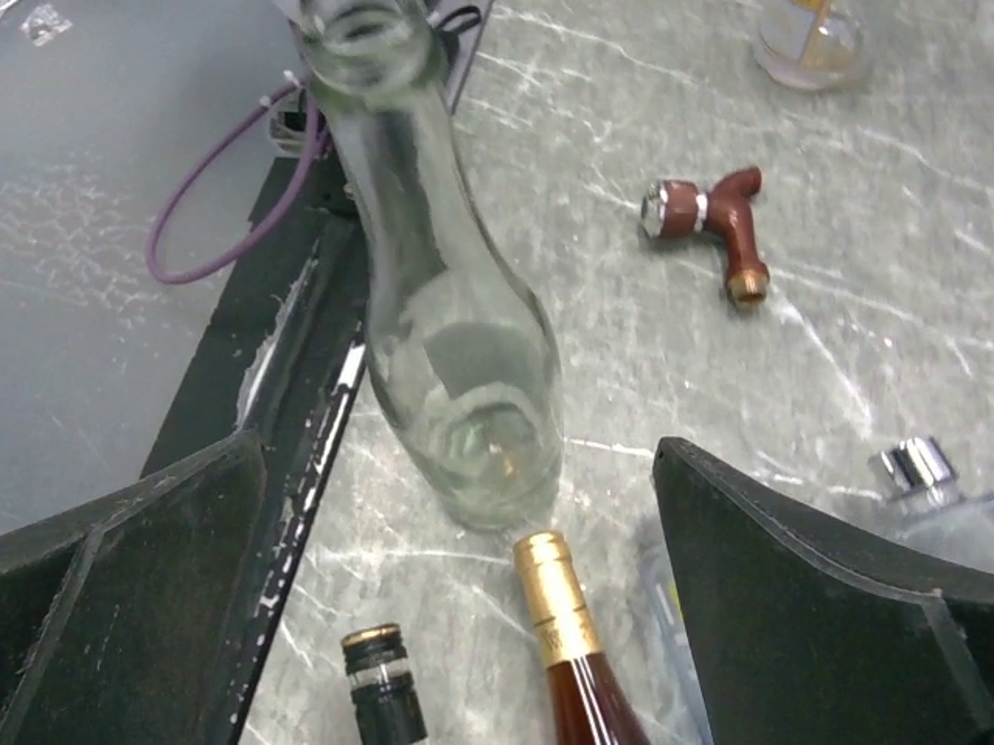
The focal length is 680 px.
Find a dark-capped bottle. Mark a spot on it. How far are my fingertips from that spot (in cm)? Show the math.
Where the fingertips would meet: at (455, 454), depth ≈ 14.9 cm
Dark-capped bottle: at (389, 714), depth ≈ 29.2 cm
Forward = object depth - fingertip depth = 29.2 - 14.9 = 14.3 cm
Right of the fingertips ≈ -3.4 cm
Down from the fingertips ≈ 13.2 cm
Distance = √(forward² + right² + down²) = √(14.3² + (-3.4)² + 13.2²) = 19.8 cm
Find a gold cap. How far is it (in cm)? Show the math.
Location: (544, 565)
Opposite edges: (537, 535), (573, 659)
Apparent size = √((573 - 537)² + (659 - 535)²) = 129 px
Actual size ≈ 6.0 cm
Depth = focal length · actual size / apparent size = 680 · 6.0 / 129 = 31.6 cm
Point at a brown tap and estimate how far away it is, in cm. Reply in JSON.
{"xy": [685, 210], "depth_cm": 43.9}
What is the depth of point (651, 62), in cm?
54.5
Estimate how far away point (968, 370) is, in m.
0.401
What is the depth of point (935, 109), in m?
0.491
